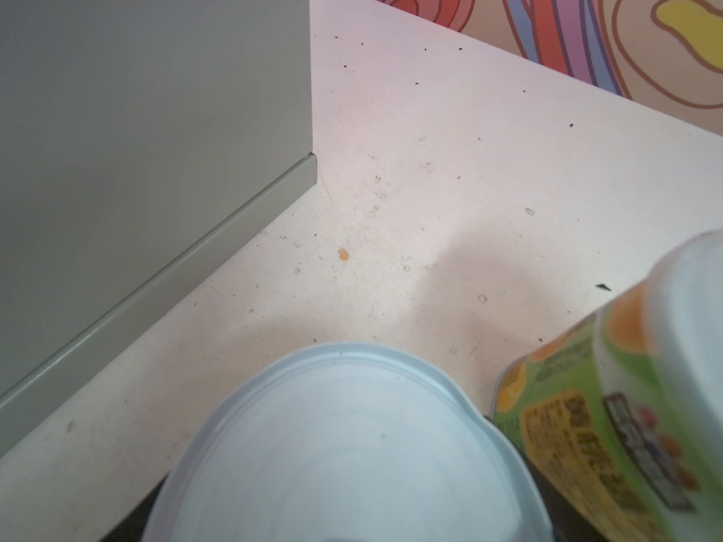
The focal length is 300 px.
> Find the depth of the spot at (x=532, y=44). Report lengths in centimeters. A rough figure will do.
37 centimeters.
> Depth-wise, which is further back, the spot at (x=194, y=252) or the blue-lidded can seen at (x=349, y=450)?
The spot at (x=194, y=252).
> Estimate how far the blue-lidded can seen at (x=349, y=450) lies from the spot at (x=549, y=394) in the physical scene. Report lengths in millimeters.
70 millimeters.
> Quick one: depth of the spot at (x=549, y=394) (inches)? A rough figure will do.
4 inches.
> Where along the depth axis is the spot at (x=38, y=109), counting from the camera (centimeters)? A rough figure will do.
7 centimeters.
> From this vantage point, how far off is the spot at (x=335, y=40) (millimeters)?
303 millimeters.
